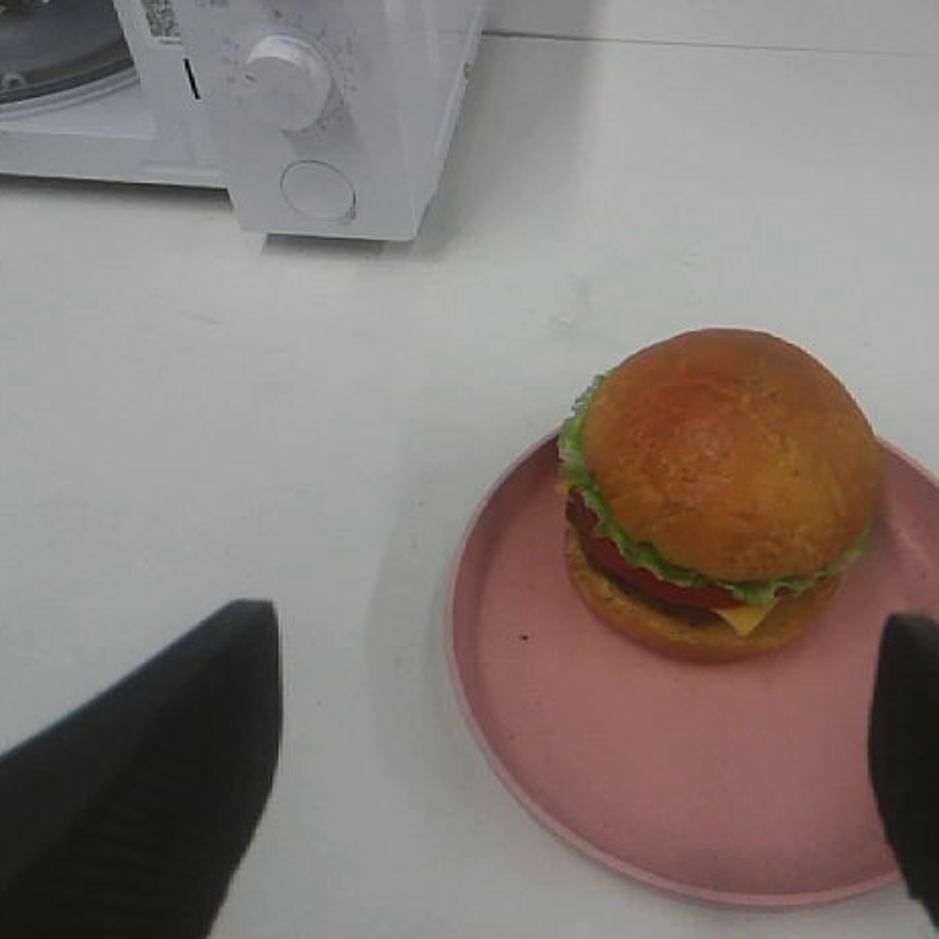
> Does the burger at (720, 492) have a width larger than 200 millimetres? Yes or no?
No
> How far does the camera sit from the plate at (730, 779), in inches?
Its depth is about 13.6 inches.
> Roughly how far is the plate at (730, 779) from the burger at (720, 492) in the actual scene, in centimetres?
I'd say 9.9 centimetres.
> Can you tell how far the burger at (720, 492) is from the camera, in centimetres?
Its depth is about 33.1 centimetres.
